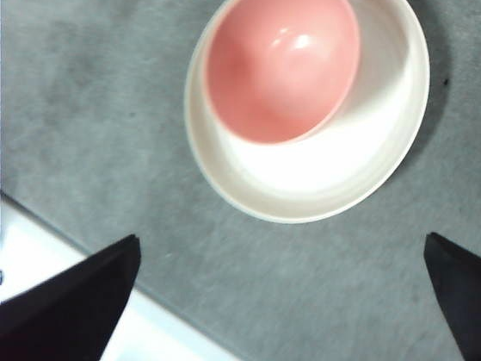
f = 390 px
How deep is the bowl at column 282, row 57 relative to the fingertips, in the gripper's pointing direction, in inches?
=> The bowl at column 282, row 57: 8.9 in.
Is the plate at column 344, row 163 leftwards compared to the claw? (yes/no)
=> no
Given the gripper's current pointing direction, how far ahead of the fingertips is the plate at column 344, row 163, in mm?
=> That'd be 169 mm.
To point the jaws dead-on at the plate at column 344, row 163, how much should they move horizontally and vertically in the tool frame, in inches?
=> The gripper should go 1.9 in right and 1.7 in down.
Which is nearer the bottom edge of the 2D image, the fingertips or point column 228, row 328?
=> Point column 228, row 328 is nearer the bottom of the 2D image than the fingertips.
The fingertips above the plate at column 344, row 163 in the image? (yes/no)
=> No.
